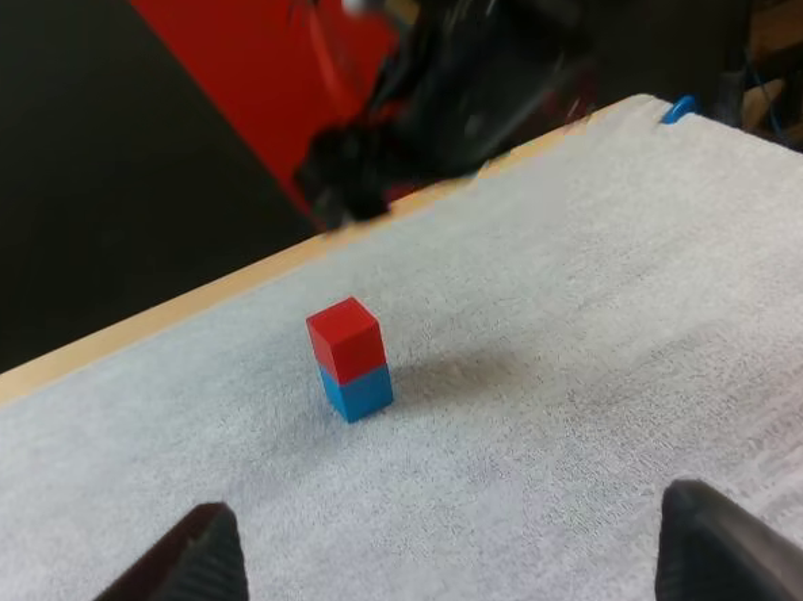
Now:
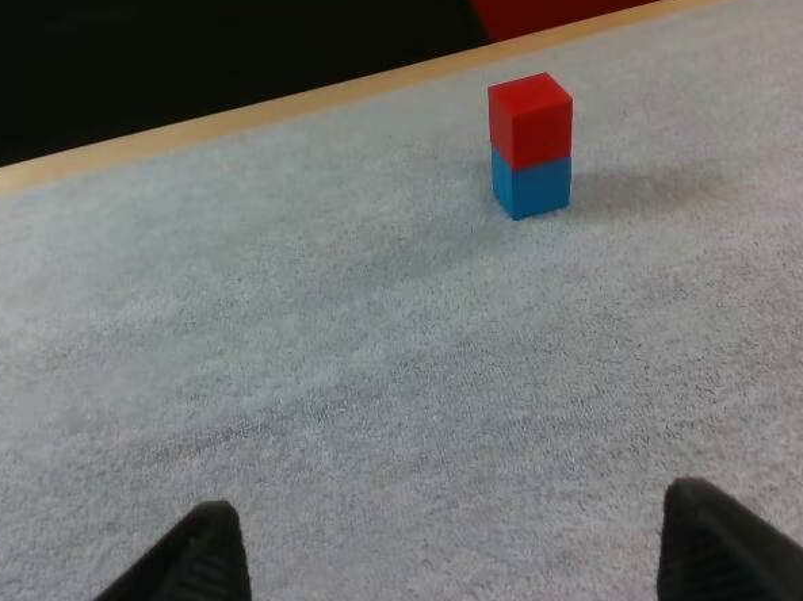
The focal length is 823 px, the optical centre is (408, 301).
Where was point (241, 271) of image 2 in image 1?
[104, 524]
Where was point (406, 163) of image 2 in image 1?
[244, 378]
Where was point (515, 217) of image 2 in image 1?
[349, 420]
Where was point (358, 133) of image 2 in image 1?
[194, 353]
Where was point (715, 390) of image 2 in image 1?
[537, 564]
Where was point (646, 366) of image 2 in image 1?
[480, 551]
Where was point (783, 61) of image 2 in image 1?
[546, 231]
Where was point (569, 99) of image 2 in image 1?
[375, 321]
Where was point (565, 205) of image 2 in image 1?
[390, 401]
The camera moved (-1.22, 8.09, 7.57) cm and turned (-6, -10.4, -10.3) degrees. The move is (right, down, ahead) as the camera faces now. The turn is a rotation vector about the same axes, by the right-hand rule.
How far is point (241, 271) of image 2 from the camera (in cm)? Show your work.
Match in image 1: (104, 524)
Lens distortion: small
Without the rotation = (104, 524) rotated by (6, 10.4, 10.3) degrees = (244, 385)
Shift in y = 385 − 271 = 114 px
Pixels from centre = 385 − 301 = 84 px
Depth = (focal length × move down − pixels from centre × move ahead) / shift = (823 × 8.09 − 84 × 7.57) / 114 = (6658.07 − 635.88) / 114 = 6022.19 / 114 = 52.8 cm
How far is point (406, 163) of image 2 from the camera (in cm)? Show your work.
Match in image 1: (244, 378)
Lens distortion: small
Without the rotation = (244, 378) rotated by (6, 10.4, 10.3) degrees = (392, 275)
Shift in y = 275 − 163 = 112 px
Pixels from centre = 275 − 301 = -26 px
Depth = (focal length × move down − pixels from centre × move ahead) / shift = (823 × 8.09 − (-26) × 7.57) / 112 = (6658.07 − (-196.82)) / 112 = 6854.89 / 112 = 61.2 cm
